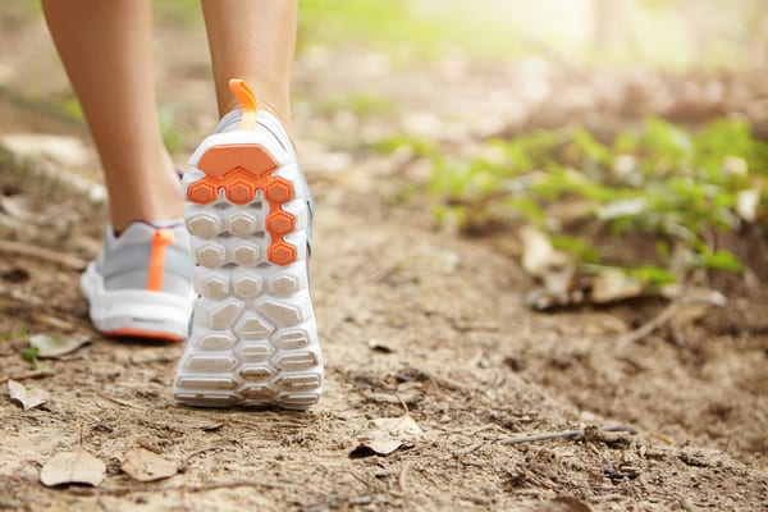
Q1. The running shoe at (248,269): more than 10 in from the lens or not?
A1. yep

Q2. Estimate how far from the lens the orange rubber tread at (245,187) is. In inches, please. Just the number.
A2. 33.4

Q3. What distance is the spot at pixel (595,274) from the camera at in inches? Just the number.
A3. 53.0

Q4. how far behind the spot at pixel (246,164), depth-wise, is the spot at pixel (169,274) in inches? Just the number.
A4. 10.1

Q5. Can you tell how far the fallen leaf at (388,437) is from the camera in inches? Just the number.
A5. 35.6

